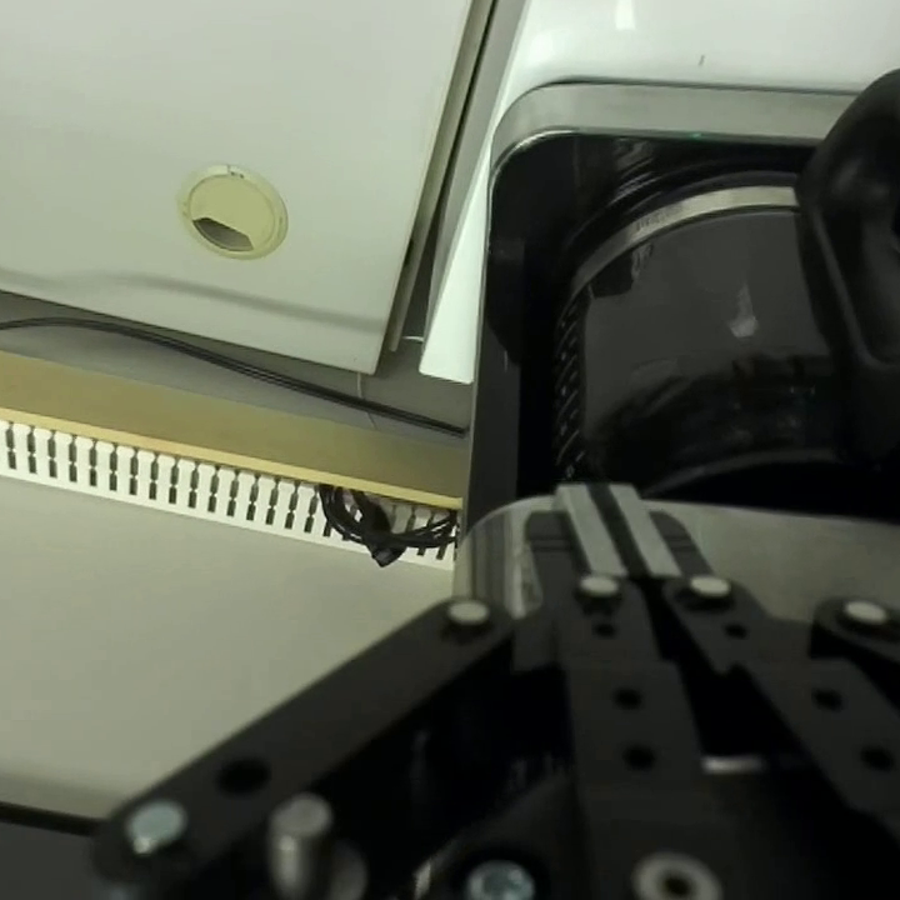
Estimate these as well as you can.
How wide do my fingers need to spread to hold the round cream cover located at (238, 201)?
7.0 centimeters
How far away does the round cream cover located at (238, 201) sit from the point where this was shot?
61.7 centimeters
